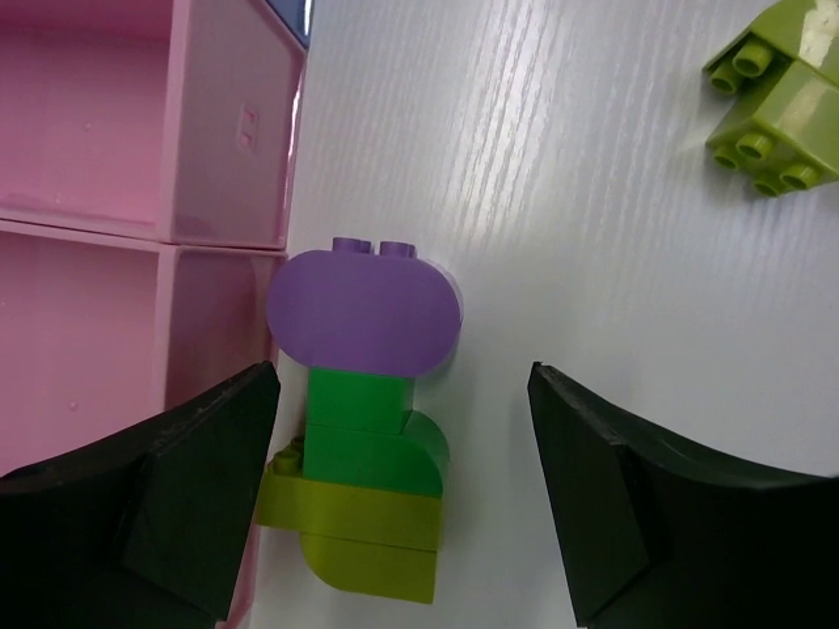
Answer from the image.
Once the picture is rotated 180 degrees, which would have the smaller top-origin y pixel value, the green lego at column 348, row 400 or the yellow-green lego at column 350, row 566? the yellow-green lego
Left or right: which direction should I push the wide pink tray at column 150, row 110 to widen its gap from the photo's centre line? left
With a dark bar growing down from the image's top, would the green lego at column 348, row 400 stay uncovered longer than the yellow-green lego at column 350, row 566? no
